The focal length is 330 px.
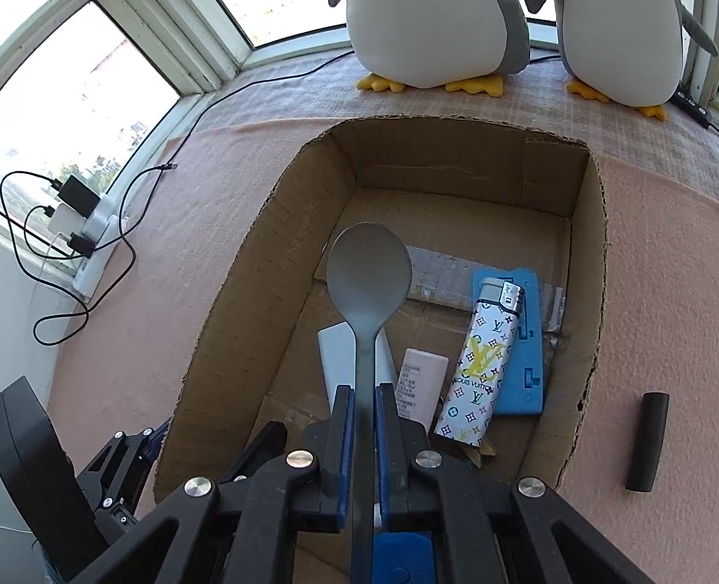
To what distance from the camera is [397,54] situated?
9.75 inches

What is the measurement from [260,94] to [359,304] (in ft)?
1.374

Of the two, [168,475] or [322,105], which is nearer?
[168,475]

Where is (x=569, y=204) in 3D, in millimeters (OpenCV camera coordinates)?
(122, -53, 160)

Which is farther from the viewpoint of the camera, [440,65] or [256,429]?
[440,65]

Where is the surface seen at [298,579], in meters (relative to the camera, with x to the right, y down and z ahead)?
(-0.038, 0.175, 0.143)

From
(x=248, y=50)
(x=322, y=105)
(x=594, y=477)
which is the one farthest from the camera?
(x=248, y=50)

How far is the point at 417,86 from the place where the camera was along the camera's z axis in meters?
0.272

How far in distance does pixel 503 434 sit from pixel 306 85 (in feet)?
1.388

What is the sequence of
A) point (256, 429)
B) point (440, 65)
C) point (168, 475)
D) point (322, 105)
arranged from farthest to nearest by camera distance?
point (322, 105), point (440, 65), point (256, 429), point (168, 475)

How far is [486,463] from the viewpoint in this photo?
0.139m

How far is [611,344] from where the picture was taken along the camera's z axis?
0.462 ft

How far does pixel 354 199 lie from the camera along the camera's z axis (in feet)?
0.765

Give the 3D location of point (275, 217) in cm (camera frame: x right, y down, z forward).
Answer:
(-4.9, -4.4, 18.5)

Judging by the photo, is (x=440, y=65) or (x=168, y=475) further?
(x=440, y=65)

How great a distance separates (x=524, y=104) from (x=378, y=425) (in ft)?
0.933

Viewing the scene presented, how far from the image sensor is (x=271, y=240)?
186mm

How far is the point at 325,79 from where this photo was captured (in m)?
0.353

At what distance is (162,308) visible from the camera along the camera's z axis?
0.280 metres

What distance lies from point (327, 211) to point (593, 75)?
26.4 centimetres

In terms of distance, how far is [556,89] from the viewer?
0.228m

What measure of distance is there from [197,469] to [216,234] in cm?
20.9

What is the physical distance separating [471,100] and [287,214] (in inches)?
7.92
